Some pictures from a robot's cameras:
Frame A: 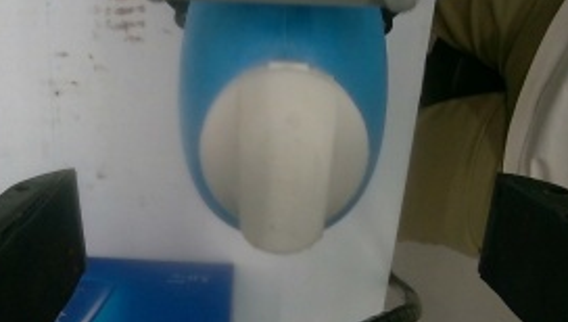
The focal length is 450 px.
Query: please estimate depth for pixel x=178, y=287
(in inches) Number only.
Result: 13.8
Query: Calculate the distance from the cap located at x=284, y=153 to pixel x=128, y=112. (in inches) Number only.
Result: 12.1
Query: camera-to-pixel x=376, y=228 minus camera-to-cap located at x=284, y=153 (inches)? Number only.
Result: 12.6
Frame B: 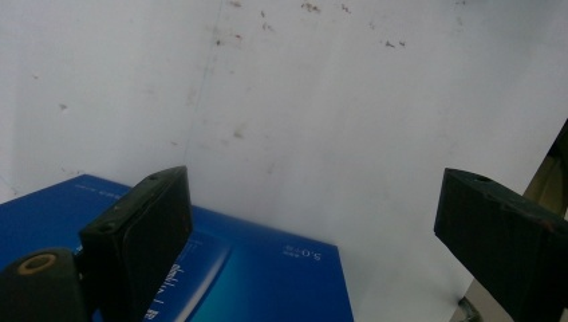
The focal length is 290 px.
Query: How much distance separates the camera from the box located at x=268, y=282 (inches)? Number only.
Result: 7.8
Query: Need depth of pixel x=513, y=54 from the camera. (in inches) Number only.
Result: 9.0
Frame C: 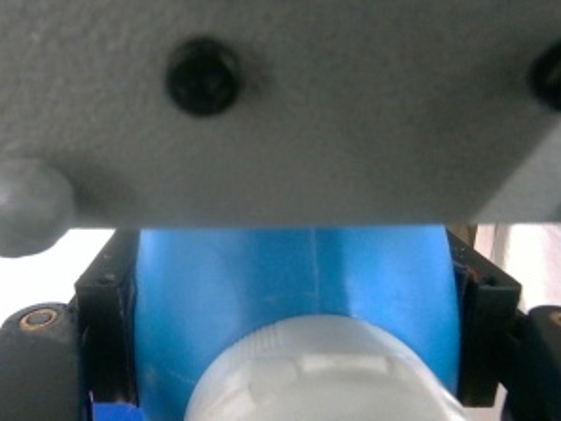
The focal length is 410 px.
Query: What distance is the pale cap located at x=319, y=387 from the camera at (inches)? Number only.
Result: 2.1
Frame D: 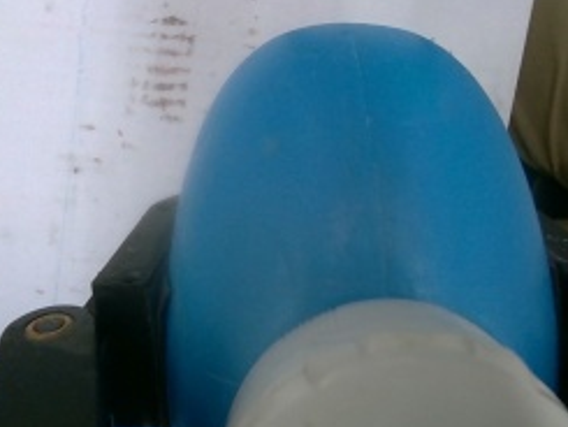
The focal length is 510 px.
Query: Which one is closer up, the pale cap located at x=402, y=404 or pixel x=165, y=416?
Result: pale cap located at x=402, y=404
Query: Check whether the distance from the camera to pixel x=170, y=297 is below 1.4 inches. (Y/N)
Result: N
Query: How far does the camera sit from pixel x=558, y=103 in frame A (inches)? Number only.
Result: 17.6
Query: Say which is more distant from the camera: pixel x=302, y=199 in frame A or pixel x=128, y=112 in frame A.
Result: pixel x=128, y=112 in frame A
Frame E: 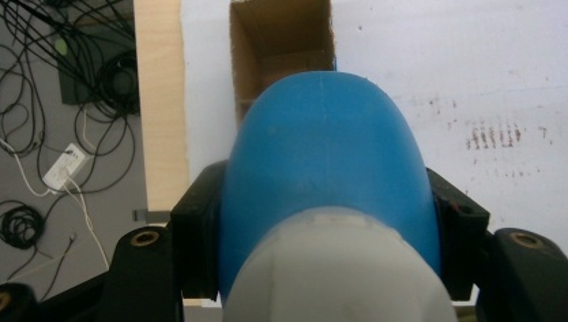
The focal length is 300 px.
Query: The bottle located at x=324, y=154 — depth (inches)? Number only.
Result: 3.0
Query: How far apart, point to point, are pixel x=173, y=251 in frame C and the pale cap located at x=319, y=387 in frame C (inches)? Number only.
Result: 1.3
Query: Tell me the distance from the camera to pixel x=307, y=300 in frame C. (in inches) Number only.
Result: 2.6
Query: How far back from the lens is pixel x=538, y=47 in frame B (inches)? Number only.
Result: 9.0
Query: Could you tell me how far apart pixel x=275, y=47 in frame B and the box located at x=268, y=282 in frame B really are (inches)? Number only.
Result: 7.0
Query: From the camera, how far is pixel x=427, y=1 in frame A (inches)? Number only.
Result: 14.2
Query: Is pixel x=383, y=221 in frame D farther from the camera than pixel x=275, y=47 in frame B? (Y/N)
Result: N
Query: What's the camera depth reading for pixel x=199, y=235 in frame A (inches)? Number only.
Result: 15.4
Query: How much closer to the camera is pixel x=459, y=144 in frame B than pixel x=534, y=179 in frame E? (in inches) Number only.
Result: 6.2
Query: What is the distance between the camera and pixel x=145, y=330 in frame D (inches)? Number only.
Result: 3.0
